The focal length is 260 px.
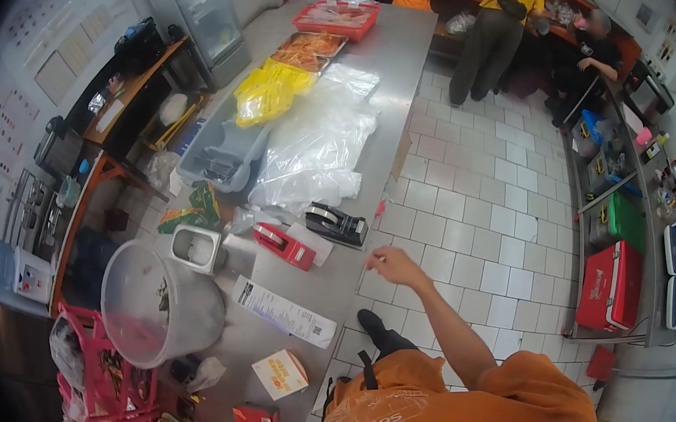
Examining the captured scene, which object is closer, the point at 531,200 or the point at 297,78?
the point at 297,78

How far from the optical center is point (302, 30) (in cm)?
103.8

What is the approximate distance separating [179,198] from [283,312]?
1522mm

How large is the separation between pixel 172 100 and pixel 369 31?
189.2cm

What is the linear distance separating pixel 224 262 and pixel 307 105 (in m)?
0.579

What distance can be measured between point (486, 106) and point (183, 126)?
2.757 meters

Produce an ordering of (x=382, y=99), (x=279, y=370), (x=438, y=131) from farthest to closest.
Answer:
(x=438, y=131), (x=382, y=99), (x=279, y=370)

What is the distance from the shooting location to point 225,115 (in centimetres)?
86.0

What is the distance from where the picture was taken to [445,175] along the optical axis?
1.674 m

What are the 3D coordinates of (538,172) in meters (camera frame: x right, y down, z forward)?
(1.590, -0.297, 1.590)

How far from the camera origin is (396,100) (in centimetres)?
86.9

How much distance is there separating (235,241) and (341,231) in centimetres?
32.8

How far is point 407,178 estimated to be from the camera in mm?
1676

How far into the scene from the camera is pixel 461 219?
5.033 feet

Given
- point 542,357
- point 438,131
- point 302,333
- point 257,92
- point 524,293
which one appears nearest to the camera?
point 542,357

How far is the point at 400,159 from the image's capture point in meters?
1.332

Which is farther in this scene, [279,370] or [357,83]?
[357,83]

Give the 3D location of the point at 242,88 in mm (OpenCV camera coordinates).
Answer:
(-352, -435, 813)

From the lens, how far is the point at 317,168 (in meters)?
0.746

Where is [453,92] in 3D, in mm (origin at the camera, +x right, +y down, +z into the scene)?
(944, -973, 1816)

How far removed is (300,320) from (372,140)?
22.88 inches

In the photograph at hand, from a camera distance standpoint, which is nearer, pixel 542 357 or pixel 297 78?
pixel 542 357

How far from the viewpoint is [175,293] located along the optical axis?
423 millimetres
